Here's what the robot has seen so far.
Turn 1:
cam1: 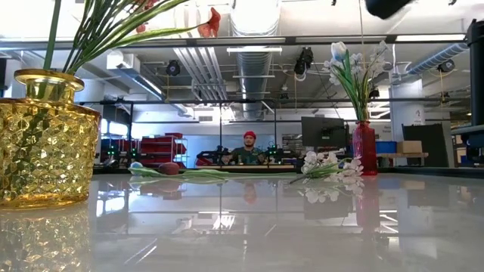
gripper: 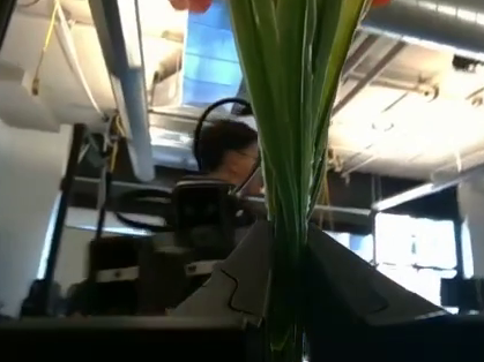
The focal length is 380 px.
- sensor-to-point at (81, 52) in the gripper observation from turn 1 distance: 3.15 metres
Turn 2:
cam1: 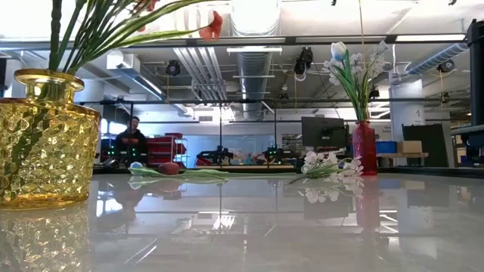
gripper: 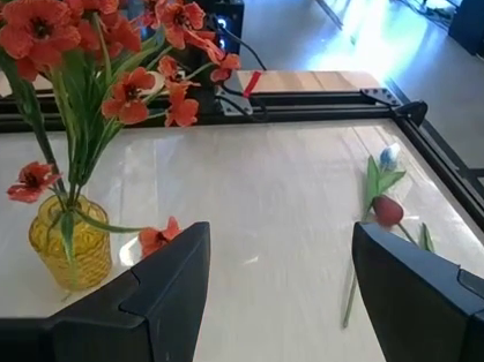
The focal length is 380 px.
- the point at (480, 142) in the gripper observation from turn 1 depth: 3.77 metres
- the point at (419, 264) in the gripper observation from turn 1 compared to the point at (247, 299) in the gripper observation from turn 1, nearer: The point at (247, 299) in the gripper observation from turn 1
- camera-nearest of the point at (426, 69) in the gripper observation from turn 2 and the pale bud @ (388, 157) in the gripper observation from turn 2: The pale bud @ (388, 157) in the gripper observation from turn 2
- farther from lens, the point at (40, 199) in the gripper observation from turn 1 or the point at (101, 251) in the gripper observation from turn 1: The point at (40, 199) in the gripper observation from turn 1
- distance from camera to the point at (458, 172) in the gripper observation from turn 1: 4.15 metres
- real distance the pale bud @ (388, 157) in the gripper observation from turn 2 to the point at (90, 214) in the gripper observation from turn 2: 0.44 metres
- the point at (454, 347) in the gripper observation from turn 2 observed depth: 0.06 metres
